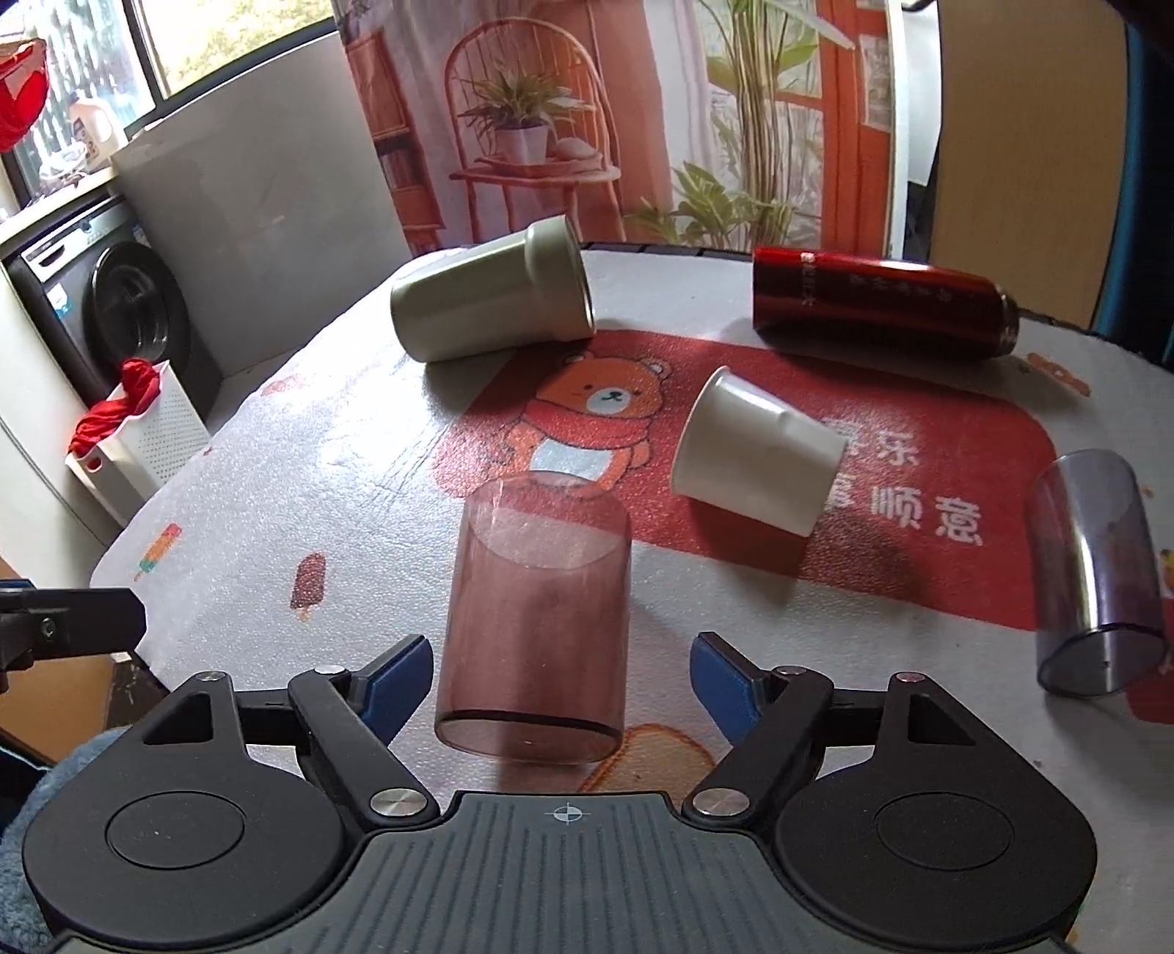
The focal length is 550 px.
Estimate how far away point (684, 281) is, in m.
0.422
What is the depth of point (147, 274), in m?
1.183
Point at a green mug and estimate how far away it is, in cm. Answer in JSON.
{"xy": [491, 297], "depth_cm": 33.8}
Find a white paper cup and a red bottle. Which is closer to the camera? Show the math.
White paper cup: pixel (756, 455), depth ≈ 21.5 cm
Red bottle: pixel (880, 301), depth ≈ 29.1 cm
Comparison: 21.5 < 29.1
Closer to the camera: white paper cup
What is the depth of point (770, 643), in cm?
21.0
